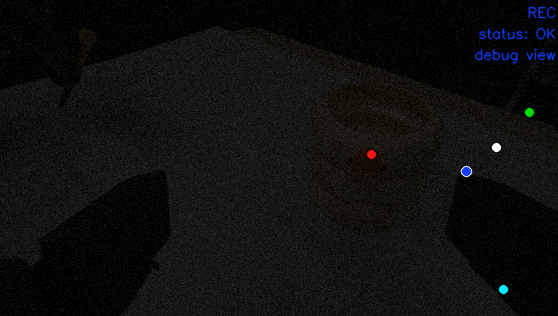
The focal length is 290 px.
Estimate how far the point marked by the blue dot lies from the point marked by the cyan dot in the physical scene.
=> Around 0.274 m.
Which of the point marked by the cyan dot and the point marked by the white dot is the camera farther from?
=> The point marked by the white dot is the more distant one.
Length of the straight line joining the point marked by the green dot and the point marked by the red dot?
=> Straight line: 1.811 m.
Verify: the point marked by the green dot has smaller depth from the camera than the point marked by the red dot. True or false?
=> False.
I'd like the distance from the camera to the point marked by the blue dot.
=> About 0.303 m from the camera.
